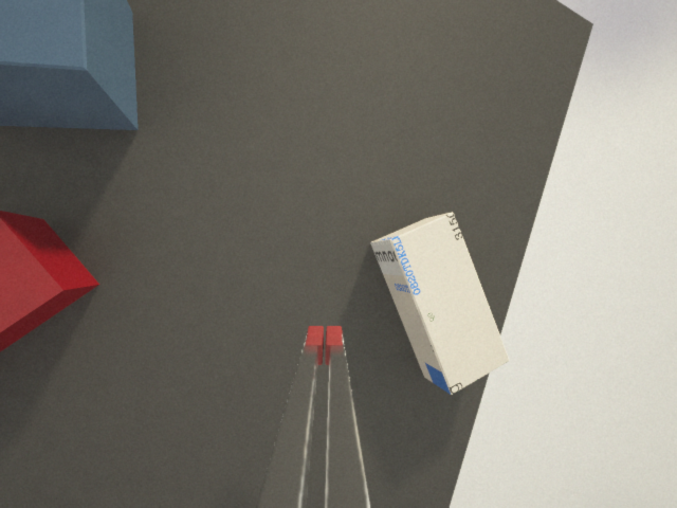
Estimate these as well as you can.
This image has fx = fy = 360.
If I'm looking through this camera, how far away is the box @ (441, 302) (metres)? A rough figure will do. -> approx. 0.17m
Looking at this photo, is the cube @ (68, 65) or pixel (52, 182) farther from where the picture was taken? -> pixel (52, 182)
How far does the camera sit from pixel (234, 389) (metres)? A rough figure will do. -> approx. 0.18m
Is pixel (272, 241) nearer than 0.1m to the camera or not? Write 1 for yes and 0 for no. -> 0
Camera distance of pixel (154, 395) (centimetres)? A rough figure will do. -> approx. 17cm
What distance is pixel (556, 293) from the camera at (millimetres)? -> approx. 1058mm
